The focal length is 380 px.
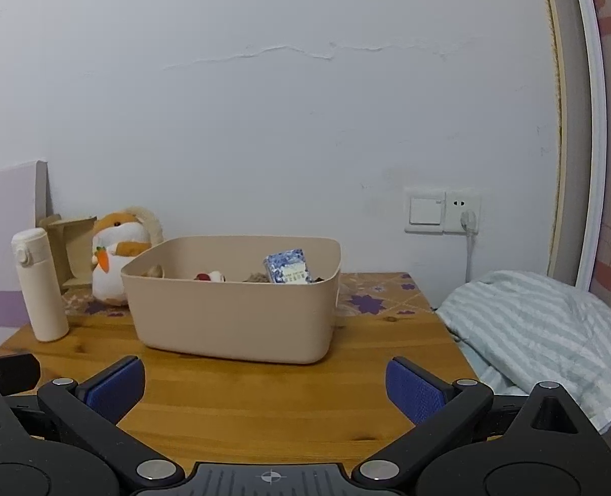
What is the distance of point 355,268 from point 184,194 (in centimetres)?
38.9

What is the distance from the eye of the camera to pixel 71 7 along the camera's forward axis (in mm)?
611

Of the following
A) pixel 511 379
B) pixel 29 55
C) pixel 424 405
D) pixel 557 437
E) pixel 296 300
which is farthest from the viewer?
pixel 29 55

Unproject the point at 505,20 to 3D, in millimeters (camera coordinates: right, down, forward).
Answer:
(451, -506, 641)

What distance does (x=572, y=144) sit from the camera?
699 mm

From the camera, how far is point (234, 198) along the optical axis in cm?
75.2

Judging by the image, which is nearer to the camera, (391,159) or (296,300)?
(296,300)

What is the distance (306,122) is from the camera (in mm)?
713

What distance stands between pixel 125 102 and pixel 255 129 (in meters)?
0.28

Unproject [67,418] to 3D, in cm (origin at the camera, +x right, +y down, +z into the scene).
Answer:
(-5.1, 3.6, 6.3)

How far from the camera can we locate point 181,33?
651mm

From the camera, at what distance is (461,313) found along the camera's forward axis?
59.5cm

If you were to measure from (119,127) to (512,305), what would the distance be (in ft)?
2.72

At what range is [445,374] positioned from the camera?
1.440 feet

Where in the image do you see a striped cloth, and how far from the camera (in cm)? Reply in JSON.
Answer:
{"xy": [540, 333], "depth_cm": 47.2}

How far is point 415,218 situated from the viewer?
0.76 m

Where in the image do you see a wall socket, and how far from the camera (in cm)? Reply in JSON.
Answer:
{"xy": [457, 217], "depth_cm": 76.2}

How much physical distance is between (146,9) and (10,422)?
83.6cm

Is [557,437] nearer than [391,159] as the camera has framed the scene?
Yes
